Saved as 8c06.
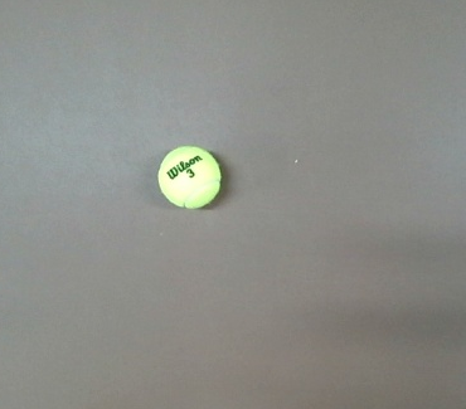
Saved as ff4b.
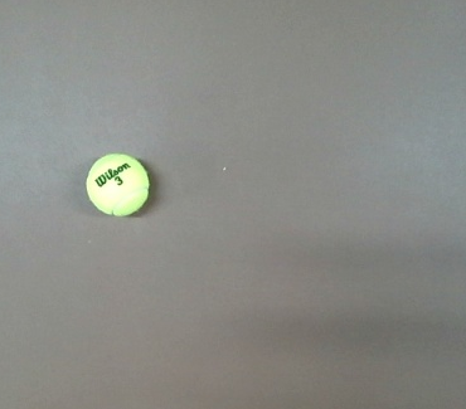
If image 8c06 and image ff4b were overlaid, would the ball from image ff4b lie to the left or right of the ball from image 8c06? left
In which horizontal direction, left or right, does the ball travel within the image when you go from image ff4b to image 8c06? right
